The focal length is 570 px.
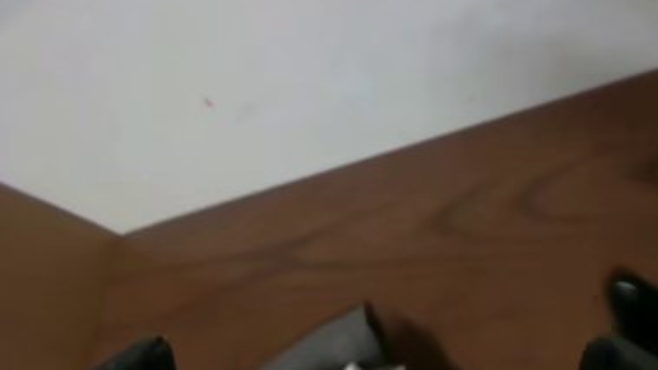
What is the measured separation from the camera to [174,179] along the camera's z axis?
28.77 inches

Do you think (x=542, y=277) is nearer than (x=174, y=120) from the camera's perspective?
Yes

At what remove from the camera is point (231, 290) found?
697 mm

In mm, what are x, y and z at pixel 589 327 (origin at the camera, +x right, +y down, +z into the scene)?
(210, 115, 440)

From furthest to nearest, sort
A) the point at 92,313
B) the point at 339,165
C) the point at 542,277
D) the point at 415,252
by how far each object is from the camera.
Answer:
the point at 92,313 > the point at 339,165 > the point at 415,252 > the point at 542,277

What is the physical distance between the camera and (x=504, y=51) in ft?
1.608

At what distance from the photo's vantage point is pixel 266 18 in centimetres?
47.6

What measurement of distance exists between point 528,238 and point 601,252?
0.213 feet

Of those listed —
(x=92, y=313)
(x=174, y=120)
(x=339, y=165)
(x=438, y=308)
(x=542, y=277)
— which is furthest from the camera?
(x=92, y=313)

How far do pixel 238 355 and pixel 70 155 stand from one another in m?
0.307

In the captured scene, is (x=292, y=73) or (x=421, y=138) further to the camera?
(x=421, y=138)

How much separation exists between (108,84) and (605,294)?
1.623ft

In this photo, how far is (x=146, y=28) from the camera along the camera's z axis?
0.497 m

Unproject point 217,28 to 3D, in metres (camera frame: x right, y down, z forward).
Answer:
(-0.095, -0.135, 0.491)

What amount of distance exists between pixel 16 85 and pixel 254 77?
239mm

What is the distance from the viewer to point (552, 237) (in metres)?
0.488

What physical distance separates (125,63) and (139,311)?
0.376 meters

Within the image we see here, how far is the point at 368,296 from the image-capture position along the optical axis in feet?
1.890

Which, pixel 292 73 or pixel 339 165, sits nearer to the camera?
pixel 292 73

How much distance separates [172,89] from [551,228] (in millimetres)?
385

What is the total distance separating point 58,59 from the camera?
540 millimetres

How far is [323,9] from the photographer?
46.4cm

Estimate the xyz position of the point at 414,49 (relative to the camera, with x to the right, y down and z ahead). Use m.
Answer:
(0.077, -0.122, 0.498)
